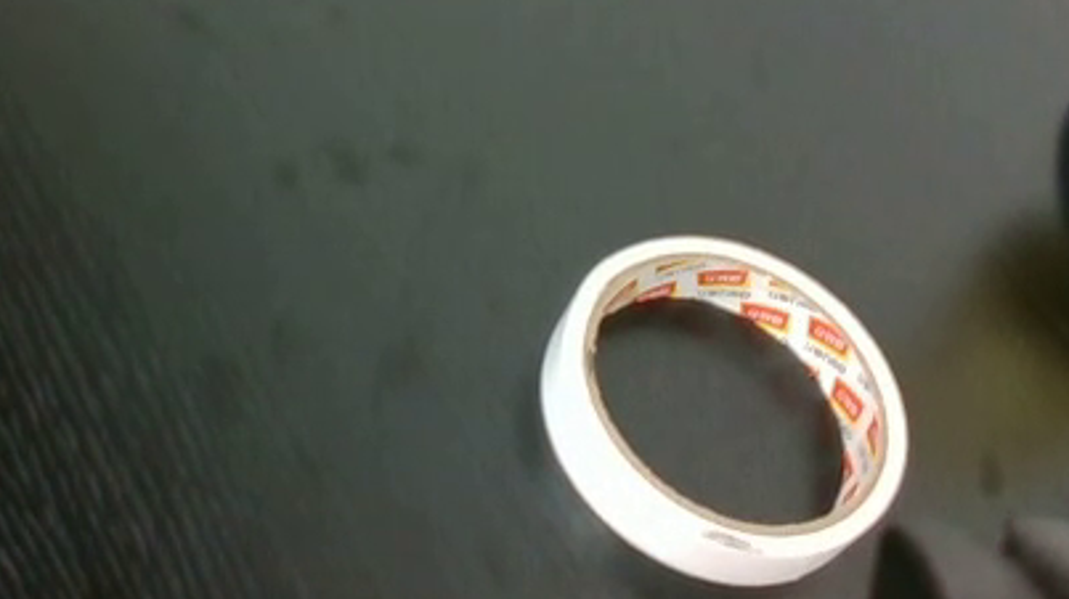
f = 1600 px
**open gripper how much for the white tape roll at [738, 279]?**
I'd estimate 8.6 cm.

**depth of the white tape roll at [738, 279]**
That's 41.6 cm.

